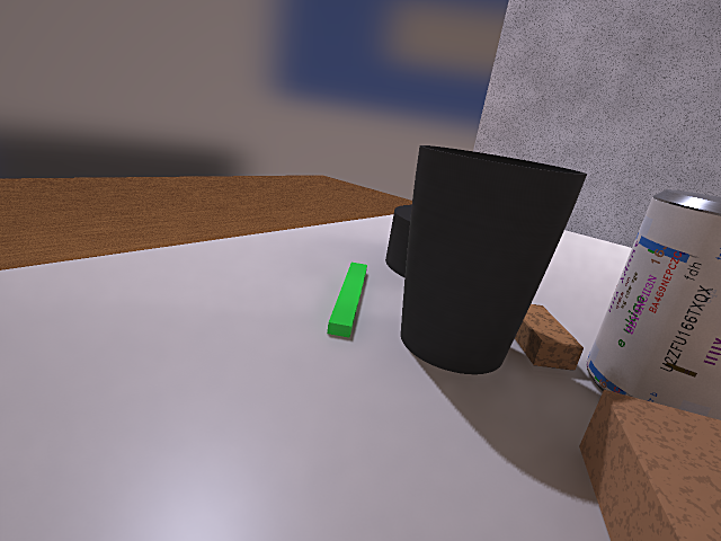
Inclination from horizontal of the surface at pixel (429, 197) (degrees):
86
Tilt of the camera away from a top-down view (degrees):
70
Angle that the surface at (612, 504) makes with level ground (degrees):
90
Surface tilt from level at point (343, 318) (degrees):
1
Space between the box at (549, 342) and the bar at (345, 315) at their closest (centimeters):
10
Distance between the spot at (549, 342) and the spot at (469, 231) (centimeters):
10
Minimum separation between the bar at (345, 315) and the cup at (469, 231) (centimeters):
3
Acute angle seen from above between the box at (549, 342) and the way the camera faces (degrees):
4
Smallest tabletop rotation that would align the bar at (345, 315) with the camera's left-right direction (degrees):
84
